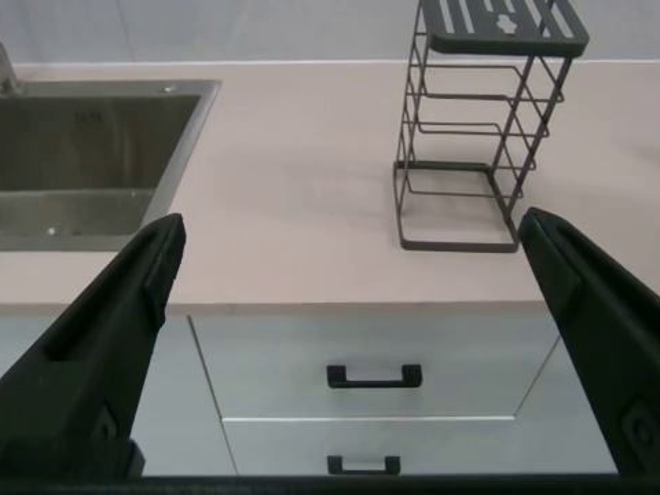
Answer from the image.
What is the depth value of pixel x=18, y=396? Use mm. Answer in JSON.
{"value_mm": 70}
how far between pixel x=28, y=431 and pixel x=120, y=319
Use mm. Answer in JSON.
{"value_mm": 27}
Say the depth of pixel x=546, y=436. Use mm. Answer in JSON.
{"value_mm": 610}
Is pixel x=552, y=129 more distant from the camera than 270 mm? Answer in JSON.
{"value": true}
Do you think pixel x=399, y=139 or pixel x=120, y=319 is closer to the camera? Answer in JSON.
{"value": "pixel x=120, y=319"}
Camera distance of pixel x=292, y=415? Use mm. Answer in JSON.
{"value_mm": 550}
